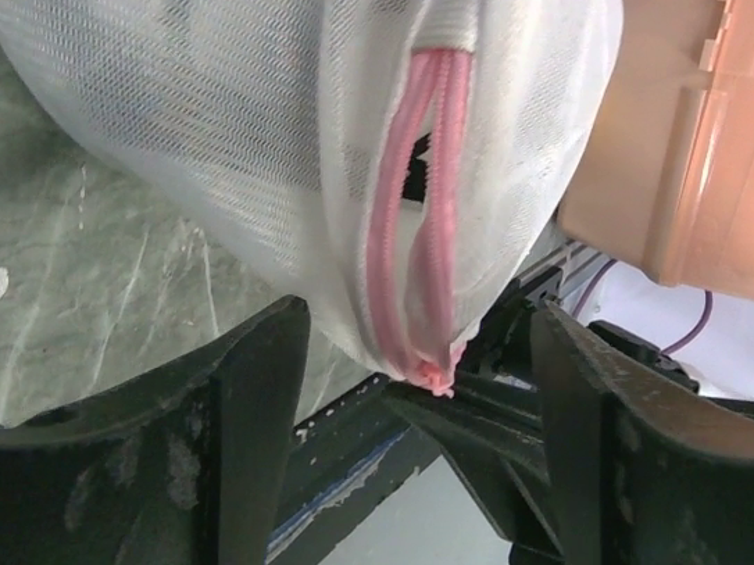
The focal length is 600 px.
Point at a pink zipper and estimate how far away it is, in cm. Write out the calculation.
Location: (421, 353)
Opposite edges: (411, 382), (422, 51)
Apparent size = √((422 − 411)² + (382 − 51)²) = 331 px
Physical size ≈ 8.1 cm
Distance = focal length × physical size / apparent size = 600 × 8.1 / 331 = 14.7 cm
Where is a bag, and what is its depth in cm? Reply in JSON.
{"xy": [250, 40], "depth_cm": 13.7}
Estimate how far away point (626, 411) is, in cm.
7.8
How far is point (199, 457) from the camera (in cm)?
8.0
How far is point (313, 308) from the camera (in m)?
0.15
